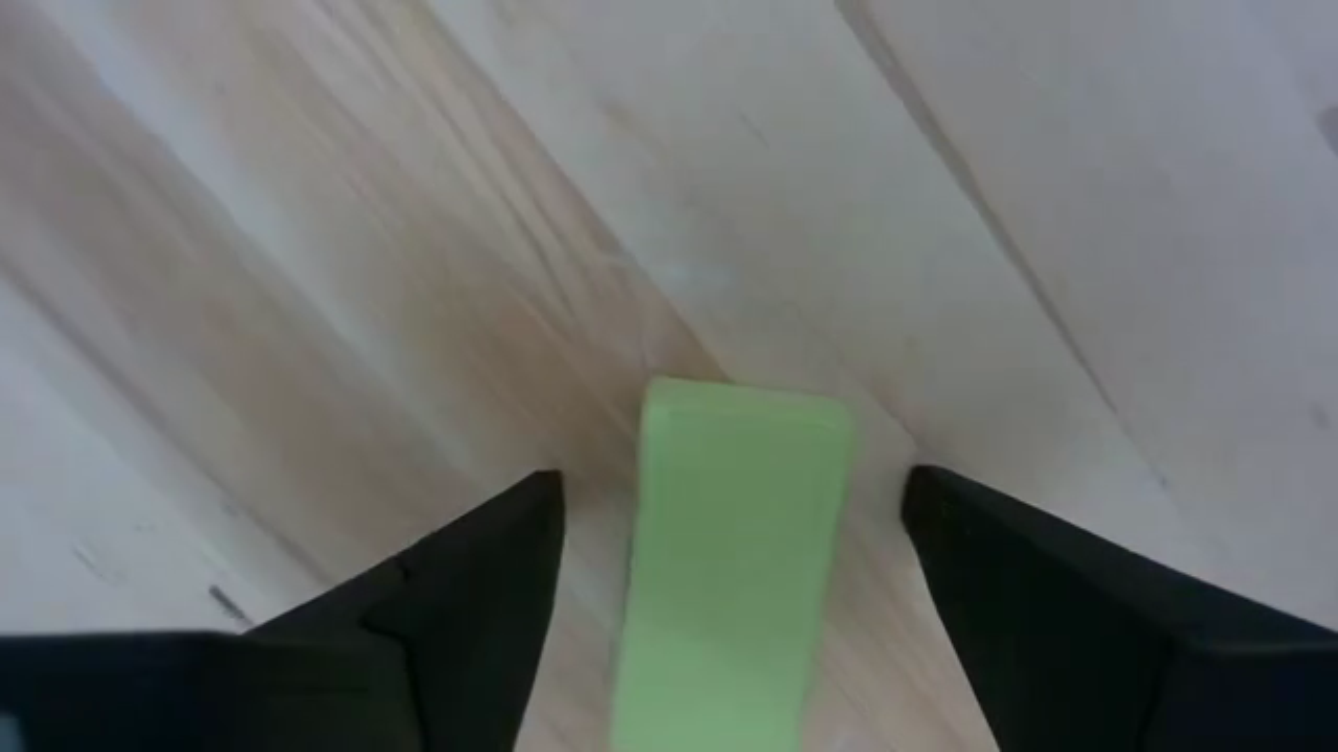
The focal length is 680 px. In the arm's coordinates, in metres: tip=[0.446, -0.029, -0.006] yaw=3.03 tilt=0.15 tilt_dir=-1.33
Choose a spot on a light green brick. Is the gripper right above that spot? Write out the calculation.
Light green brick: pixel (730, 554)
Going straight down, the gripper lands at: (738, 501)
Offset right in the image ≈ -0.001 m
Offset up in the image ≈ -0.006 m
Image right, in the arm's axes = (cos(yaw), sin(yaw)) = (cos(3.03), sin(3.03)) = (-0.994, 0.111)
Image up, in the arm's axes = (-sin(yaw), cos(yaw)) = (-0.111, -0.994)
Move = offset right × image right + offset up × image up = -0.001 × (-0.994, 0.111) + (-0.006) × (-0.111, -0.994) = (0.002, 0.006) m
New position = tip + move = (0.446, -0.029) + (0.002, 0.006) = (0.448, -0.023) m
Length of the move = √(0.002² + 0.006²) = 0.006 m
Lined up (within 0.02 m)? 0.006 < 0.02, so yes
